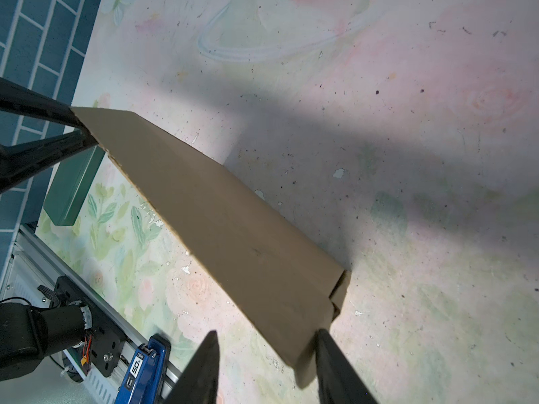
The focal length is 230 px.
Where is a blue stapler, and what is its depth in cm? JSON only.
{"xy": [142, 383], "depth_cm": 30.2}
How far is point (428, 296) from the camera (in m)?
0.212
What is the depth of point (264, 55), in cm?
30.3
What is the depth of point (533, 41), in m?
0.198
